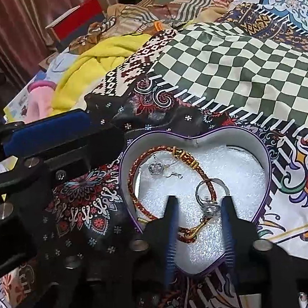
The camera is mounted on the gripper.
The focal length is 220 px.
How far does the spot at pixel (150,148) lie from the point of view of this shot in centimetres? 15.7 centimeters
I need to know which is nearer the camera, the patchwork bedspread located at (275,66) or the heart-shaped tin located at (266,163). the heart-shaped tin
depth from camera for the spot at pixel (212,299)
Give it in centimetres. 12.1 centimeters
